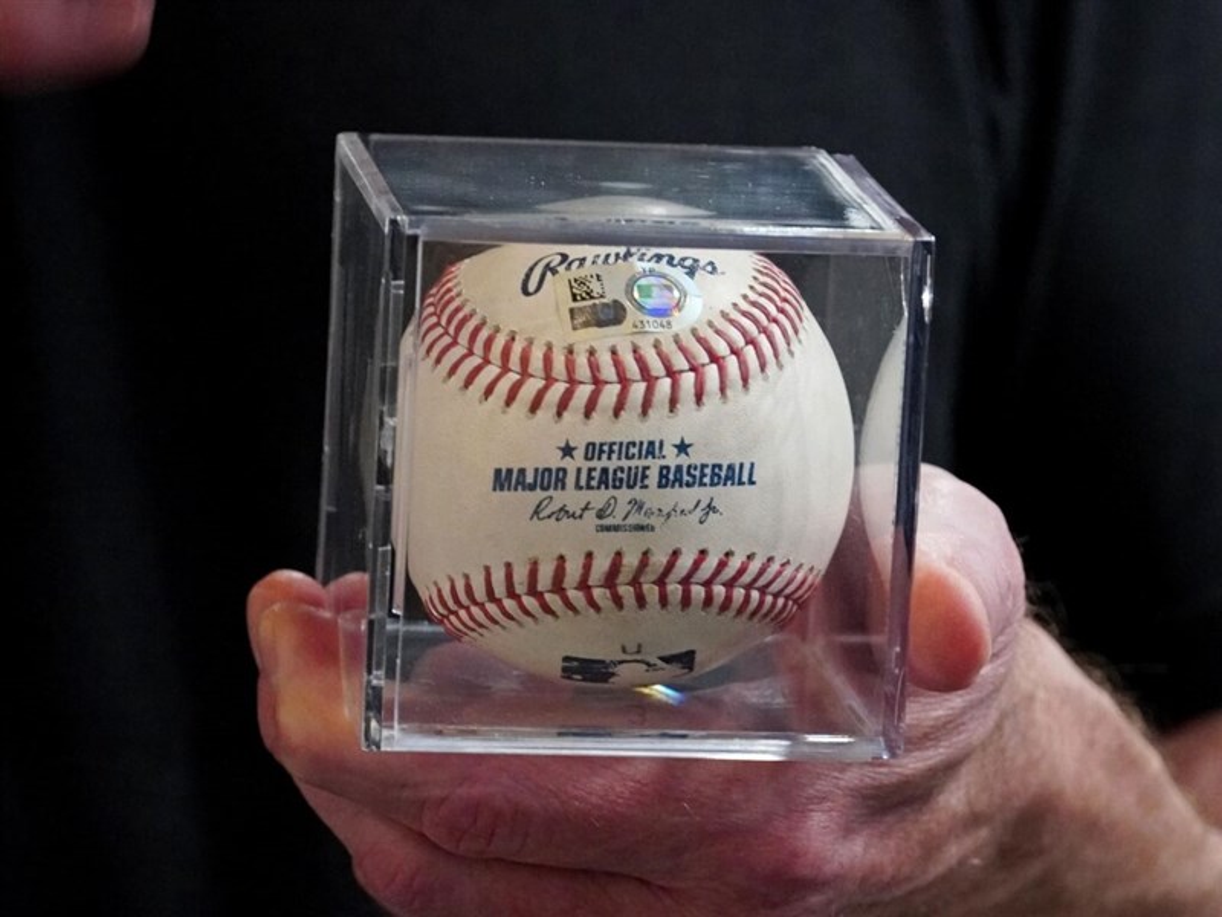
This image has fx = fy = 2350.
What's the camera's distance to the clear acrylic display case? Give it in cm.
36.5
For this image, is the spot at pixel [387, 641] less than 17 cm away from the camera? Return a boolean.
false
whether the spot at pixel [257, 104] is farther from the viewer than the spot at pixel [646, 277]
Return a boolean.
true
Say the depth of the baseball located at [619, 456]. Give it in cm.
36.5
How far does the spot at pixel [795, 474] lie from the point of view of this shot? Give it in cm.
37.6
Measure the straight-line distance from the clear acrylic display case located at [623, 450] to the spot at pixel [257, 104]. Give it in cm.
19.4
